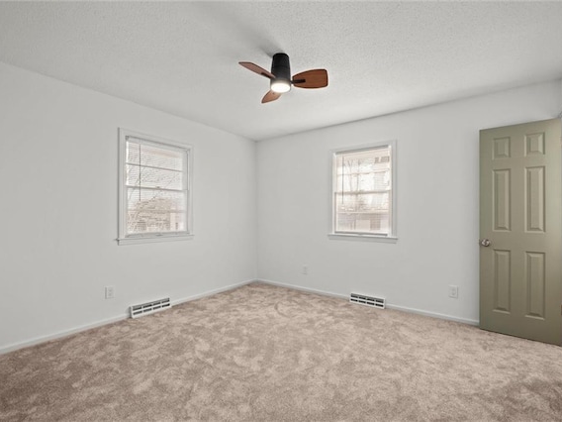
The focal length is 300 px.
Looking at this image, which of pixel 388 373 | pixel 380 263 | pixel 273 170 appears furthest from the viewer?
pixel 273 170

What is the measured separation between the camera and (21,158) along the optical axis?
2.85 meters

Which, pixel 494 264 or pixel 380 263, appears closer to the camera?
pixel 494 264

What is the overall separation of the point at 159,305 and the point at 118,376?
5.22ft

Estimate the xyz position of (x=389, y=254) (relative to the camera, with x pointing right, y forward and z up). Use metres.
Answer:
(1.44, 3.92, -0.57)

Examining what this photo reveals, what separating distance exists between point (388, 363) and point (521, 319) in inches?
62.0

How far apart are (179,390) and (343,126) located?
12.3ft

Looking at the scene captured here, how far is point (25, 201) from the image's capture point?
2.88 meters

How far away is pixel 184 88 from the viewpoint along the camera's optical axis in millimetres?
3219

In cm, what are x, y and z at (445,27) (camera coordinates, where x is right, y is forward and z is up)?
(118, 209, 131)

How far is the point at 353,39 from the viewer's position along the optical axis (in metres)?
2.26

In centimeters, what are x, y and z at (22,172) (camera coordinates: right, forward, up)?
(-240, 286, 35)

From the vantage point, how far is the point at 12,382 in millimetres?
2261

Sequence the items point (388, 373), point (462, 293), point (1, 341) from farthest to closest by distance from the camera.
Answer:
point (462, 293) > point (1, 341) > point (388, 373)

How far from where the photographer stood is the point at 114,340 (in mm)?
2981

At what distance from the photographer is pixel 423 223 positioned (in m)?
3.65

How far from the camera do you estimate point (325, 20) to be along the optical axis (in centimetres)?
205

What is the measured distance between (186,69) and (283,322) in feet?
9.20

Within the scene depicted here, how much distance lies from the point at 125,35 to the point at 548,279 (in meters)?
4.23

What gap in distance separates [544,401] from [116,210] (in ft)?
13.8

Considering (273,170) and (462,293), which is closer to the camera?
(462,293)

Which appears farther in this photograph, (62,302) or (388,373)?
(62,302)

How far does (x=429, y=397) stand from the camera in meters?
1.98
